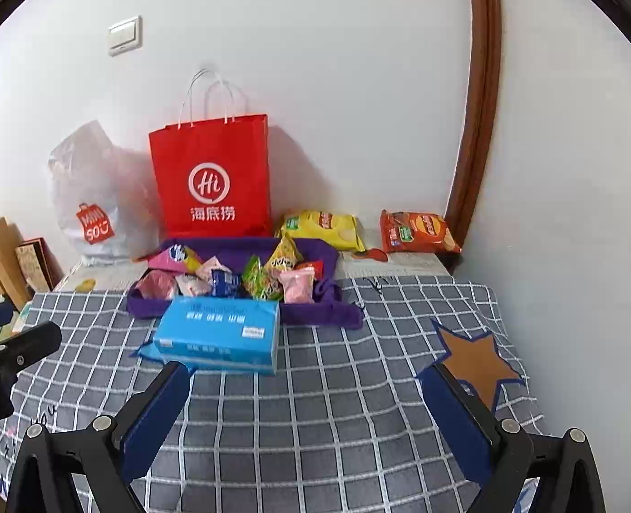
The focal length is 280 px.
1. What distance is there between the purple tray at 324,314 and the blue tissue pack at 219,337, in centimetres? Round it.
Estimated: 16cm.
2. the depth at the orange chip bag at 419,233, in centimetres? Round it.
The depth is 62cm.
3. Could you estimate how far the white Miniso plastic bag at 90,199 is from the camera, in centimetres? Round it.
Estimated at 42cm.
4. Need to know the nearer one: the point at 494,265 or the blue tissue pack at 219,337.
Closer: the blue tissue pack at 219,337
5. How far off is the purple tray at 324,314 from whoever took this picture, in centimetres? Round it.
40cm or so.
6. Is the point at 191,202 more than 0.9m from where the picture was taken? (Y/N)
N.
